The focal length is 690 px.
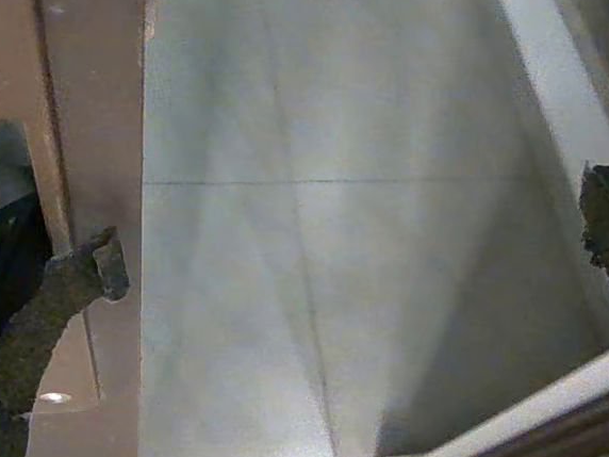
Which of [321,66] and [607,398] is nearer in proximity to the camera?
[607,398]

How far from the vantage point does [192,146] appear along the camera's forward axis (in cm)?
140.1

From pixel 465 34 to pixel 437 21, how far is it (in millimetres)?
76

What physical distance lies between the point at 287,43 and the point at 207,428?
2.845ft

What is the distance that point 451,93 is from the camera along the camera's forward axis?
62.76 inches

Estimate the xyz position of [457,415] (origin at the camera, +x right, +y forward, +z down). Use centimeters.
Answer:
(28.0, 128.0, 34.4)

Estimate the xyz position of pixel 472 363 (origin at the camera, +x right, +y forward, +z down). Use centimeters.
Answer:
(32.0, 132.9, 25.7)

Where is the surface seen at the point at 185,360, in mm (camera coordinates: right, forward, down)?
(-212, 1218, 233)

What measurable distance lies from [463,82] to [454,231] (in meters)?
0.392

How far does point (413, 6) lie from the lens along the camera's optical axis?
168.4cm

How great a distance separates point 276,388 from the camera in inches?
48.39

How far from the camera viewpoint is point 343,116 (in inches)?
59.27

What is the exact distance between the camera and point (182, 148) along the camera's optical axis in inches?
54.88

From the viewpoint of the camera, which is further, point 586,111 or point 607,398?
point 586,111

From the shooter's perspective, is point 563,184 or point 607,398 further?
point 563,184

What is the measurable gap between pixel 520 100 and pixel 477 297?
0.522 m

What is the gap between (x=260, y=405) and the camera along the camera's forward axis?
121.3cm

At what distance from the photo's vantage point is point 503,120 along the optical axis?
62.54 inches

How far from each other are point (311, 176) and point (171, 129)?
0.998 ft

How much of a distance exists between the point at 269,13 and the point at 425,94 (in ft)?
1.331

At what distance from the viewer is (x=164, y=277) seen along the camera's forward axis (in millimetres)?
1271
